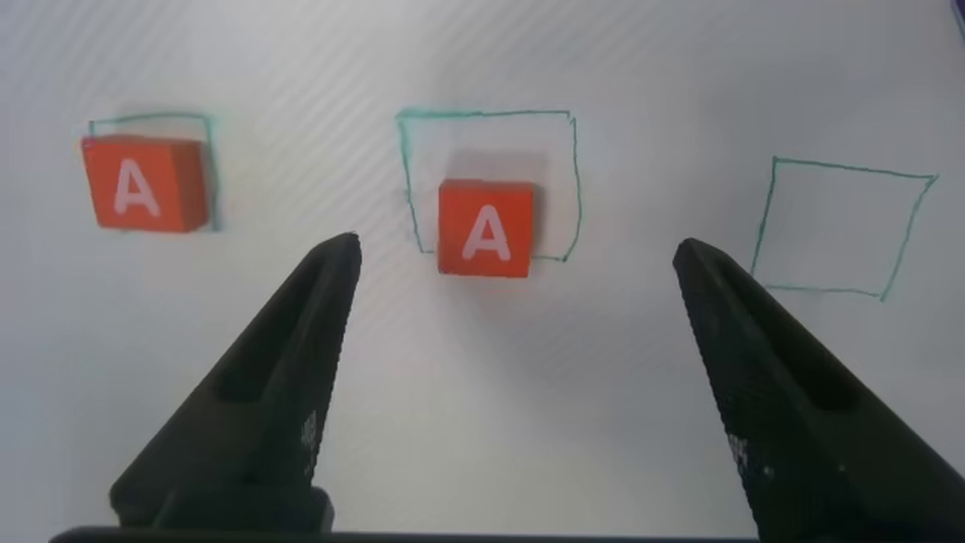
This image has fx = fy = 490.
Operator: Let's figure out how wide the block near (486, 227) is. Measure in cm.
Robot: about 3.0 cm
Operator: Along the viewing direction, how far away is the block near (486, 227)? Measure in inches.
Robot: about 6.2 in
